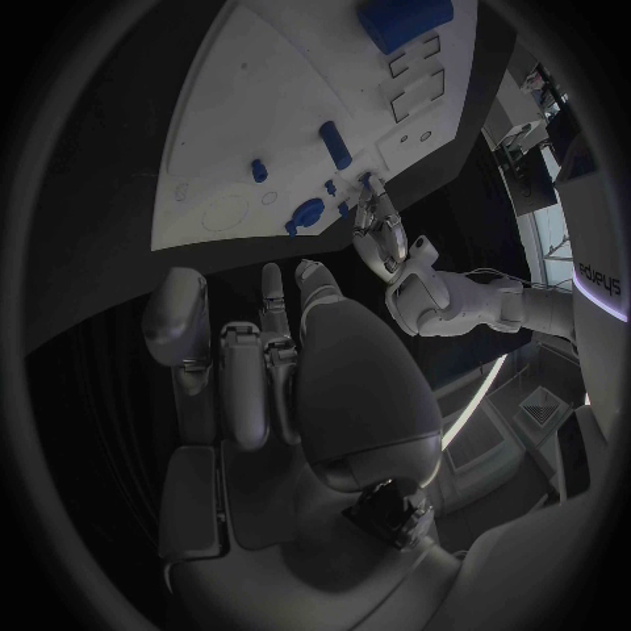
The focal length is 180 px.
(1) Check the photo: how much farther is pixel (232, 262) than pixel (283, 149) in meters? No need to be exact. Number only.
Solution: 0.23
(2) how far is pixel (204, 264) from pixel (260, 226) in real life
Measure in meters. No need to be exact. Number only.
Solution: 0.13
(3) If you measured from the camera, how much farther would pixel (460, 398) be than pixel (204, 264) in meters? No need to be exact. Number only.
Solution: 1.75
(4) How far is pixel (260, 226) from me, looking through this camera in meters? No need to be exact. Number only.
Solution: 0.30
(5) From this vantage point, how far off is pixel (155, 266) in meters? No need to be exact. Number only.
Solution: 0.21
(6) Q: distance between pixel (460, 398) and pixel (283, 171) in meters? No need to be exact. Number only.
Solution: 3.26
